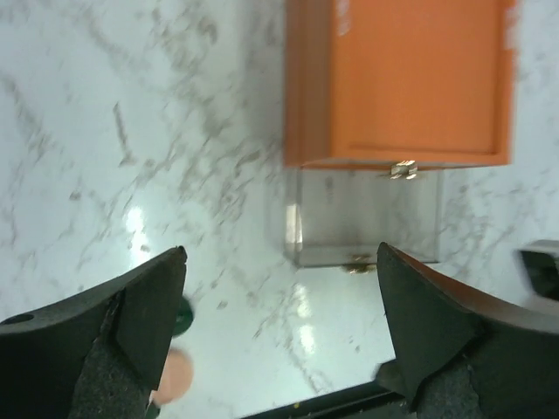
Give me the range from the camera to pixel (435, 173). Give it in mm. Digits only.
437
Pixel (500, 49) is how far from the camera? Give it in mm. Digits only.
275
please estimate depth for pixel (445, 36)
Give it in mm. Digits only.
265
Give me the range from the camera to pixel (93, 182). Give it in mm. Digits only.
345
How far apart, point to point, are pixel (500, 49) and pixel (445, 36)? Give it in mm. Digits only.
51
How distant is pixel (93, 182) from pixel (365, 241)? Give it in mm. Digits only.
310
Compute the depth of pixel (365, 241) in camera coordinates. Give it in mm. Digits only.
421
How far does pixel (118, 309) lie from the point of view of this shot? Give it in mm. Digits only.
88
